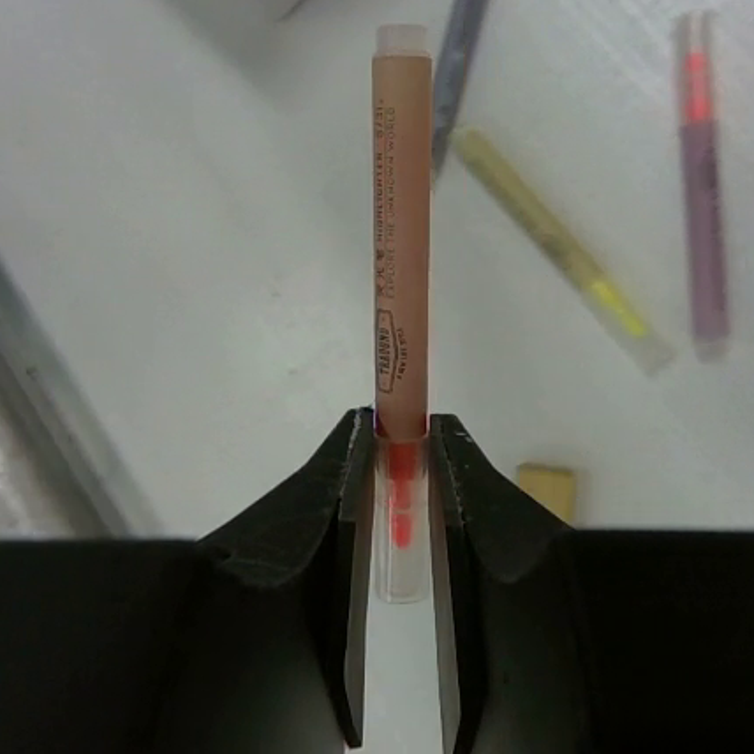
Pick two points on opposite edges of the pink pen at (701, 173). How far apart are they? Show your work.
True size ≈ 12.2 cm
Edges: (692, 13), (712, 352)
Apparent size = √((712 - 692)² + (352 - 13)²) = 340 px
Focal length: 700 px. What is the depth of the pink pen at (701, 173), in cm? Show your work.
Distance from the camera = focal length × true size / apparent size = 700 × 12.2 / 340 = 25.1 cm
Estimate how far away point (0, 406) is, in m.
0.371
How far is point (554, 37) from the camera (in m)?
0.264
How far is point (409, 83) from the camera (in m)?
0.127
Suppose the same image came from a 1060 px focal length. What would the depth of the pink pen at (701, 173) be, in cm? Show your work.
Distance from the camera = focal length × true size / apparent size = 1060 × 12.2 / 340 = 38.0 cm
